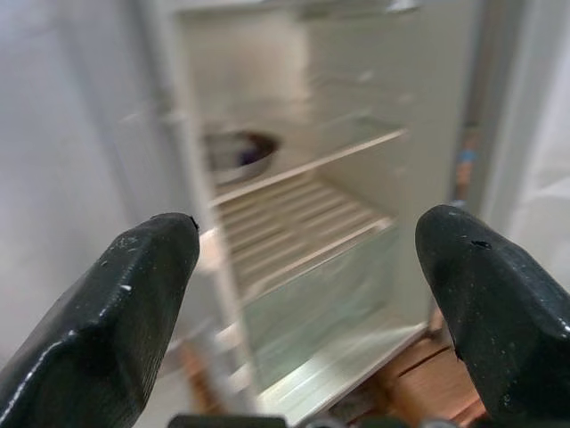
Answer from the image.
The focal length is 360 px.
<question>Going by depth from the camera, is point x=510, y=308 the nearer one relative to point x=363, y=350?
(1) Yes
(2) No</question>
<answer>(1)</answer>
<question>depth check: point x=25, y=345 vs point x=461, y=138, which is farther
(1) point x=25, y=345
(2) point x=461, y=138</question>
<answer>(2)</answer>
<question>Let me check the distance from point x=510, y=308 to point x=385, y=245.
(1) 0.647 m
(2) 1.278 m</question>
<answer>(1)</answer>
<question>Calculate the distance from point x=299, y=407 to point x=483, y=203.
(1) 0.222 m
(2) 0.450 m</question>
<answer>(2)</answer>
<question>Range to point x=483, y=203?
(1) 0.991 m
(2) 0.543 m</question>
<answer>(2)</answer>
